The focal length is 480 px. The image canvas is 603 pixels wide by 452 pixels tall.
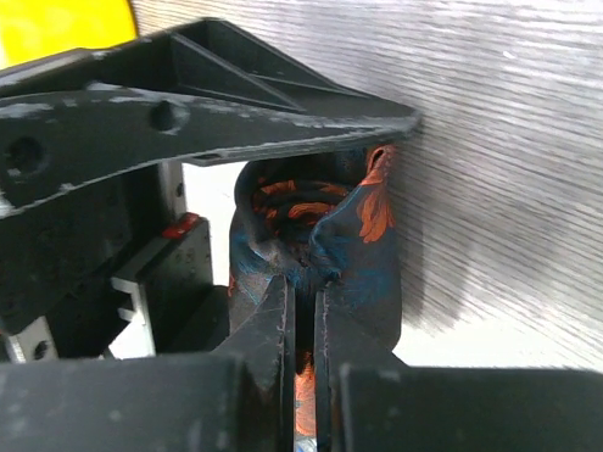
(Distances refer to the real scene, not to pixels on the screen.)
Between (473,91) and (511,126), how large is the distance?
1.5 cm

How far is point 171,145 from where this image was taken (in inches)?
4.77

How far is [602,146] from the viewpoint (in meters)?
0.11

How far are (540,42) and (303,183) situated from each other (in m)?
0.09

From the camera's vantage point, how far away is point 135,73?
13.6cm

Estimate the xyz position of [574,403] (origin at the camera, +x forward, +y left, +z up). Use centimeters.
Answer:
(3.2, -1.9, -1.2)

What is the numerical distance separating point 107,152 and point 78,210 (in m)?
0.03

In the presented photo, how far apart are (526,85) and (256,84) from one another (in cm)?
7.7

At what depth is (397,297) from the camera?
0.16 meters

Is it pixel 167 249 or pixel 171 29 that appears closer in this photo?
pixel 171 29

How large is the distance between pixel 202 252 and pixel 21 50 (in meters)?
0.19

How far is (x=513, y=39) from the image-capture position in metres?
0.12

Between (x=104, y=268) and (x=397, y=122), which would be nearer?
(x=397, y=122)

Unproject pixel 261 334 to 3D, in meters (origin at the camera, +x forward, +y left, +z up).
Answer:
(0.094, 0.008, -0.021)

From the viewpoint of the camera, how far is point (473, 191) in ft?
0.48

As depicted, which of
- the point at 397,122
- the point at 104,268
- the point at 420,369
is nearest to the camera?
the point at 420,369

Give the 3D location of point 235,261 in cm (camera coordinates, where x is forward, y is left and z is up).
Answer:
(15.8, 2.1, -1.2)

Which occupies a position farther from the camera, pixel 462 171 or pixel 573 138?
pixel 462 171

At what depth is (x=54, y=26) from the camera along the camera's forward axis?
0.30 metres

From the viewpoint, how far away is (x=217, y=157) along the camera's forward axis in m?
0.13

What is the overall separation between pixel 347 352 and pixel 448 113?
0.09 m

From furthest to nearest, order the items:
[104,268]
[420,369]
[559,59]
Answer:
[104,268] > [559,59] > [420,369]

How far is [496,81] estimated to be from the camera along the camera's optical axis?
12.9 cm
